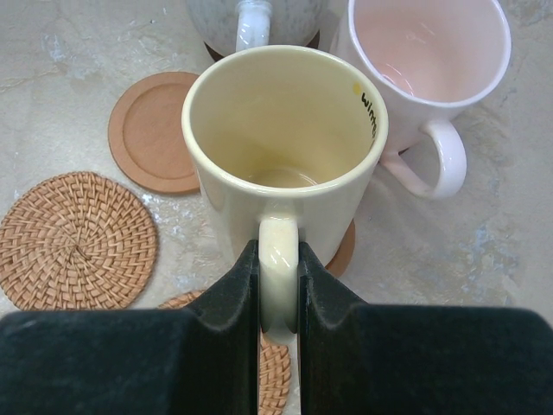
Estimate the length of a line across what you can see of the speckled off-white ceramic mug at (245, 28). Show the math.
Real span ≈ 7.7 cm
Opposite edges: (196, 28), (318, 28)
Apparent span = 318 − 196 = 122 px
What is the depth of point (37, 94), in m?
0.234
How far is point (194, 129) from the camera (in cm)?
13.7
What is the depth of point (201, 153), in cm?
12.1
